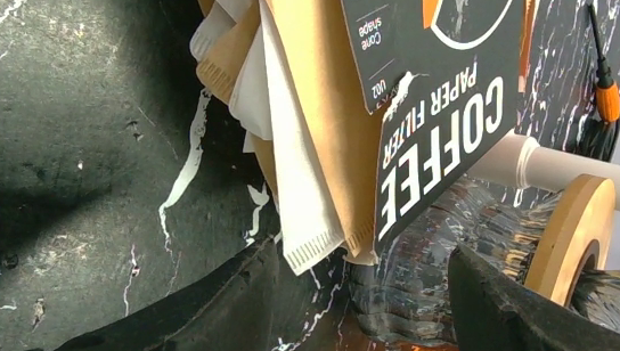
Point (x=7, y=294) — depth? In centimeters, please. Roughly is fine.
Somewhere near 15 centimeters.
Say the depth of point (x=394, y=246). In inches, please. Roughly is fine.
About 9 inches.
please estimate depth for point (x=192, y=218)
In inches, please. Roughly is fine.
Depth: 7 inches.
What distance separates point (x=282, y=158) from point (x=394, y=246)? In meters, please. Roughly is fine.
That's roughly 0.10 meters.
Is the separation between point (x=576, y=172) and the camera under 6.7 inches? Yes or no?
No
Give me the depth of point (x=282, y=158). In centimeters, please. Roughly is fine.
I'd estimate 15 centimeters.
